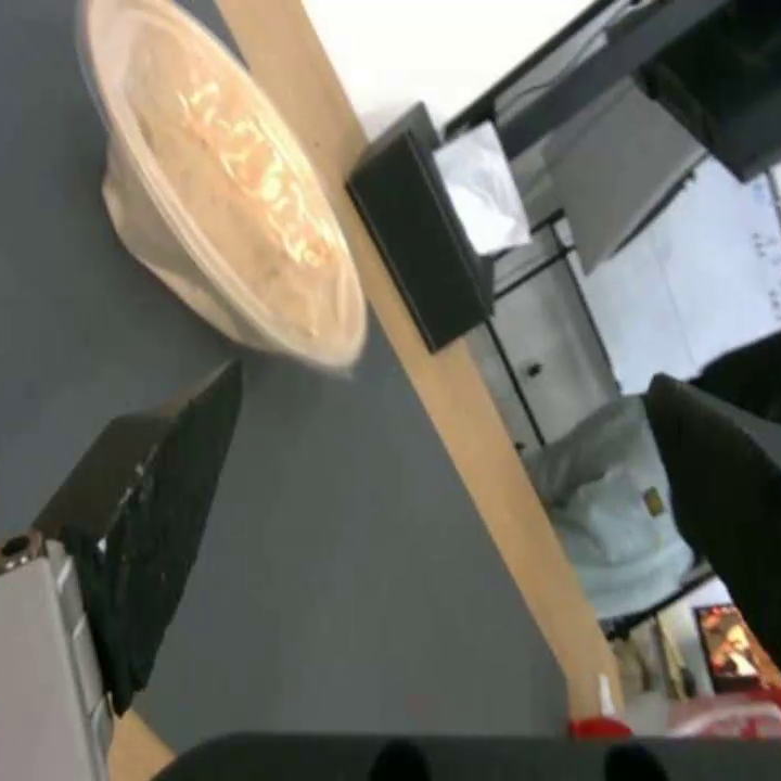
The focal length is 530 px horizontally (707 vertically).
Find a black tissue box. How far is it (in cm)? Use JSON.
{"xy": [421, 255], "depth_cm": 60.9}
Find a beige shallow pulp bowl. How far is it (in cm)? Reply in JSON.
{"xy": [230, 207], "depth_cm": 34.6}
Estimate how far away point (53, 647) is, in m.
0.064
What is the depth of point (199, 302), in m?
0.318
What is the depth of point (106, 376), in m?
0.268
